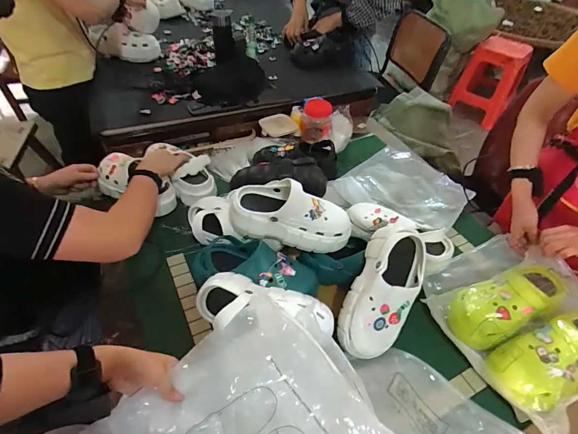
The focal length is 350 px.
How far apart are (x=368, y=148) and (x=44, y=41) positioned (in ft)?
3.201

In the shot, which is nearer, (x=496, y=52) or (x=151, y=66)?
(x=151, y=66)

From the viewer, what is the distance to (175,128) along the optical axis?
1036 mm

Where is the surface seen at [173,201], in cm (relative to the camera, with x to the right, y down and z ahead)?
(-29.1, -3.9, 88.8)

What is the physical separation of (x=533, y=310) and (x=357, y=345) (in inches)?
12.85

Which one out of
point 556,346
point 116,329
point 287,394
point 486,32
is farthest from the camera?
point 486,32

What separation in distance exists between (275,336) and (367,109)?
103.9 centimetres

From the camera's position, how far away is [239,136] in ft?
3.736

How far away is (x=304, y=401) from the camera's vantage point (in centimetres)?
48.5

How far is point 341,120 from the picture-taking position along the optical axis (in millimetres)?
1154

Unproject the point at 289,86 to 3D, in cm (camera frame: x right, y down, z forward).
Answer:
(0.2, -45.0, 121.5)

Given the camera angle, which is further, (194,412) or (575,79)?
(575,79)

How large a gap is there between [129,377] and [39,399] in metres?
0.103

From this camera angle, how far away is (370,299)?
61.5 cm

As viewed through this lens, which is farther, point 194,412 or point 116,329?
point 116,329

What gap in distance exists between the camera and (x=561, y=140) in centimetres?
79.4

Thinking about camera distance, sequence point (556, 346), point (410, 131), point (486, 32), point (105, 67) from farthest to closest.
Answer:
point (486, 32) → point (410, 131) → point (105, 67) → point (556, 346)

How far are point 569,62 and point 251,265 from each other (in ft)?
2.436

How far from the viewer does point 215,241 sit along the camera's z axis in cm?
75.4

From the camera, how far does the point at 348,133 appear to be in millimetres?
1144

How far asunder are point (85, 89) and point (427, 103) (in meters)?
1.228

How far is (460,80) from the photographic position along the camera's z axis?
214.9 cm

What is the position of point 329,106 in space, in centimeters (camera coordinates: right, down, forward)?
(12.3, -33.6, 107.7)
